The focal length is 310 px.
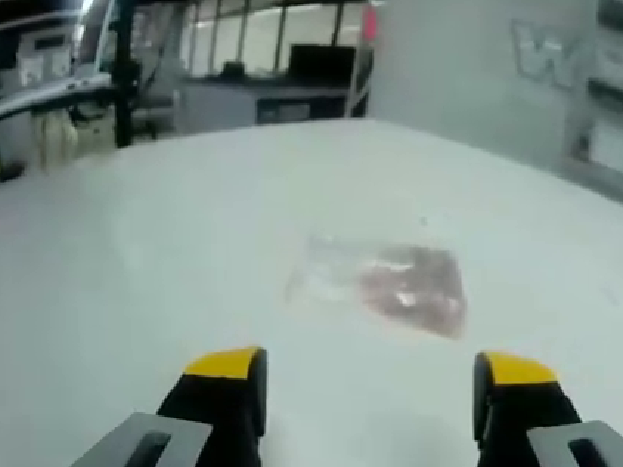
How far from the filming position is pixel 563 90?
1.366 m

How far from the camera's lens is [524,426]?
0.052m

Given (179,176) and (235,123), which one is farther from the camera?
(235,123)

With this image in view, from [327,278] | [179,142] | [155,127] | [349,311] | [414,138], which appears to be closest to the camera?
[349,311]

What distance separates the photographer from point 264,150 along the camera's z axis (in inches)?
21.71

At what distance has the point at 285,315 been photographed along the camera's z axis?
201 millimetres

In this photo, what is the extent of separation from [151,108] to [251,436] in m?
3.286

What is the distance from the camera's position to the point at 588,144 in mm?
1327

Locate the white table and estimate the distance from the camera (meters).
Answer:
(135, 287), 0.205 meters

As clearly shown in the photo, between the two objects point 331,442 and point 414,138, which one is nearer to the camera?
point 331,442

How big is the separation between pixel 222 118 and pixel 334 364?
7.701 feet

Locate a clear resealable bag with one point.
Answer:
(378, 280)

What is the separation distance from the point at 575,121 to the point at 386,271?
2.055m

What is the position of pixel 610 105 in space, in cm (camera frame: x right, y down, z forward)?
(178.8, -76.0, 112.7)

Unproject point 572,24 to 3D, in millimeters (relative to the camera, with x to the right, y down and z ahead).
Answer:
(1630, -1351, 1144)

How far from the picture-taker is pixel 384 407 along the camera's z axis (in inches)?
5.59

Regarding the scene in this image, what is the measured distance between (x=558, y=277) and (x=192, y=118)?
109.20 inches

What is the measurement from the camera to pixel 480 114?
1.880 m

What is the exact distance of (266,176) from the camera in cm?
42.8
